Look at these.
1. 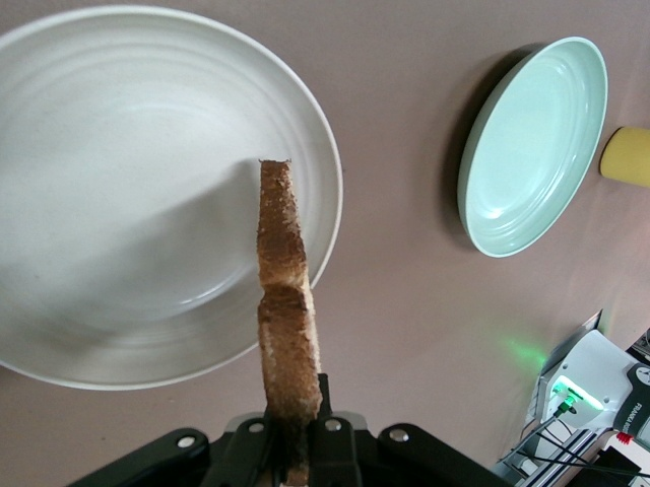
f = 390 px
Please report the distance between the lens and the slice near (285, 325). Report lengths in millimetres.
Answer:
119 mm
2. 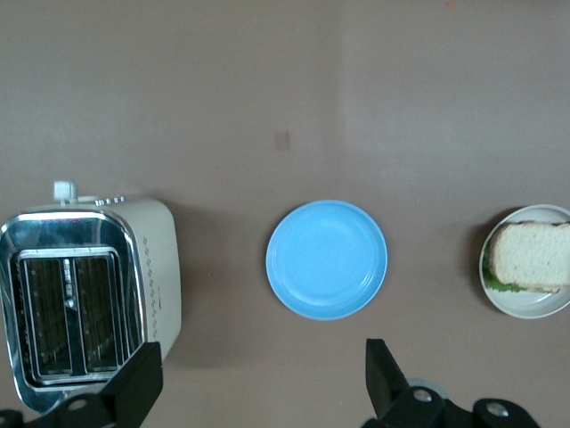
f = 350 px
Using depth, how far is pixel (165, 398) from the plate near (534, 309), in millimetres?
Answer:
665 mm
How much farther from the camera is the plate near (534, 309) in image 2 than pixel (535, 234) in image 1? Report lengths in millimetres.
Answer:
183 mm
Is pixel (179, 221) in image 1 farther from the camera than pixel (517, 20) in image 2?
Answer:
no
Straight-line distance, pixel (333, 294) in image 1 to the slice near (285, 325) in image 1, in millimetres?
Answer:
204 mm
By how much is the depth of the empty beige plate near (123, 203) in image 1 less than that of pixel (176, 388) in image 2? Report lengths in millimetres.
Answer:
401 mm
